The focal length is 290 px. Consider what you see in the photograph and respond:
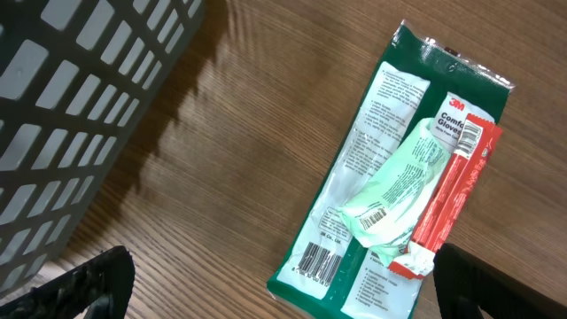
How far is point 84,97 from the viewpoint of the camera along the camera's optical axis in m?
0.18

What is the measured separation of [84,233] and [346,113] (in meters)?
0.29

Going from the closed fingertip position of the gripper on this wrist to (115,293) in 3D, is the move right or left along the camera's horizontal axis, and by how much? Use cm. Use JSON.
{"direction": "left", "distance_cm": 4.7}

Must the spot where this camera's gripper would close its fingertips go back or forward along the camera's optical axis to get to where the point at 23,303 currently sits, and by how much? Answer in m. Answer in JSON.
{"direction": "back", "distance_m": 0.037}

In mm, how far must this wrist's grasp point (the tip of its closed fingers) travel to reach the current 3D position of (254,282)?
208

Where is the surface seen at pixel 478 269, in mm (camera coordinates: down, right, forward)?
(28, 50, 74)

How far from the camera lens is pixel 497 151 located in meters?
0.30

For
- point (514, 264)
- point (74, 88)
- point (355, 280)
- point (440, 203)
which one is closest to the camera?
point (74, 88)

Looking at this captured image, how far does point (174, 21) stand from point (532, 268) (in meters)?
0.41

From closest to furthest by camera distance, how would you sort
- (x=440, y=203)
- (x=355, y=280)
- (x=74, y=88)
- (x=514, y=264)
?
(x=74, y=88), (x=440, y=203), (x=355, y=280), (x=514, y=264)

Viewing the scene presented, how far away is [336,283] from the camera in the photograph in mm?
270

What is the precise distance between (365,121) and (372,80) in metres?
0.04

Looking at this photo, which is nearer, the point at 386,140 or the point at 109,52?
the point at 109,52

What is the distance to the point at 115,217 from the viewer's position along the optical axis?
0.28 metres

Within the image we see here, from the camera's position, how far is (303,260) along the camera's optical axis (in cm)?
26.8

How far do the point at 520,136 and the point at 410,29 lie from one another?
16.2cm

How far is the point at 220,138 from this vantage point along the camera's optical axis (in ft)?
0.95

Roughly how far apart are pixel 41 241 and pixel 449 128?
0.38 metres

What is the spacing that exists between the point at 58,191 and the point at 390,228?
0.876ft

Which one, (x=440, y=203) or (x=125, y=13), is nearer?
(x=125, y=13)

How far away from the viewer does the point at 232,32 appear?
29.5 centimetres

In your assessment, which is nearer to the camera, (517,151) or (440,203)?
(440,203)

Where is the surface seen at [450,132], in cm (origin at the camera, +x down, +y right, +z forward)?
(-2.7, 16.3, 28.2)

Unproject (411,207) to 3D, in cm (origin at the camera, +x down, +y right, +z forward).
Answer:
(4.1, 10.8, 24.6)

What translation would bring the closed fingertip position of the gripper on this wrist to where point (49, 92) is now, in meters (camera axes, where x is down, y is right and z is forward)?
(-0.070, -0.127, 0.059)

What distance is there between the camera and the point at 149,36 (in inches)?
8.24

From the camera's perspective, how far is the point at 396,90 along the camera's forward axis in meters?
0.28
